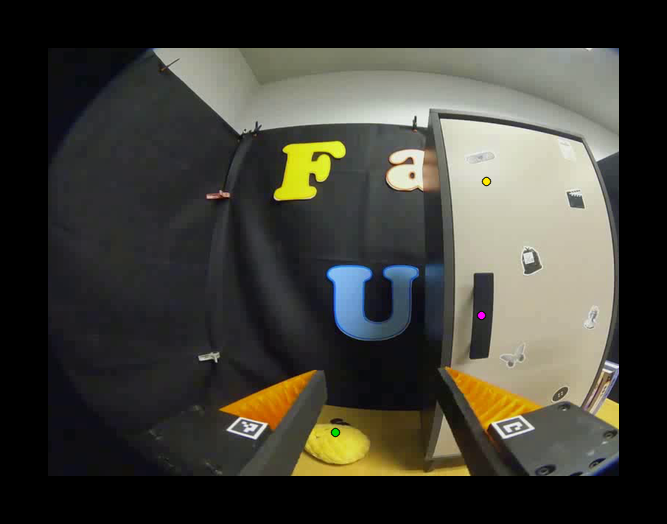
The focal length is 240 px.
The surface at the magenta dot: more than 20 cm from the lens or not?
yep

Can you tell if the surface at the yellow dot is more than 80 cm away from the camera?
nope

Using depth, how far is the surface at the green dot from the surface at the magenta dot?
56.5 cm

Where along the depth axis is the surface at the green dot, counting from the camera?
51.2 cm

